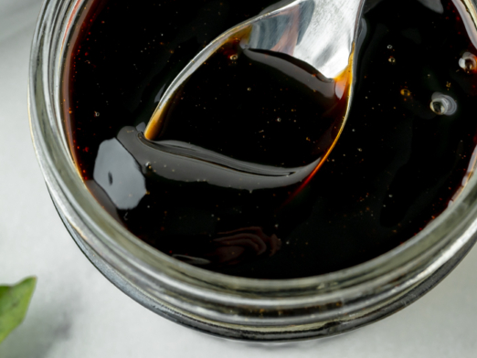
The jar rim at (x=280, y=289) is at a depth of 14.3 cm.
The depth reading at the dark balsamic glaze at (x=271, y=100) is 16.1 cm.
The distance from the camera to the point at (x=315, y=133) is 16.0 cm.
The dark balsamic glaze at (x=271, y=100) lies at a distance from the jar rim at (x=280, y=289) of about 3.1 cm.
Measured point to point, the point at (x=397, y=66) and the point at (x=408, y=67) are 0.2 cm apart.
